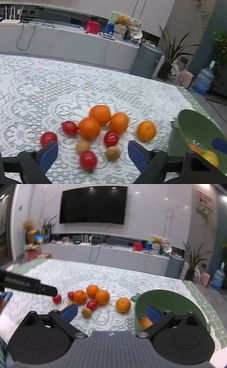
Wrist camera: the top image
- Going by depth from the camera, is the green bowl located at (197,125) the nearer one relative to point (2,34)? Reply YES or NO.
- YES
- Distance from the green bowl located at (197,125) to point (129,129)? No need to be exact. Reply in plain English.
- The straight-line distance between point (129,129) and the green bowl located at (197,125) is 0.20 m.
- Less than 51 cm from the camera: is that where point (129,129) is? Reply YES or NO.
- YES
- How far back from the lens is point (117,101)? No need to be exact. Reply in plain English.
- Along the camera's viewing axis, point (117,101) is 0.45 m out.
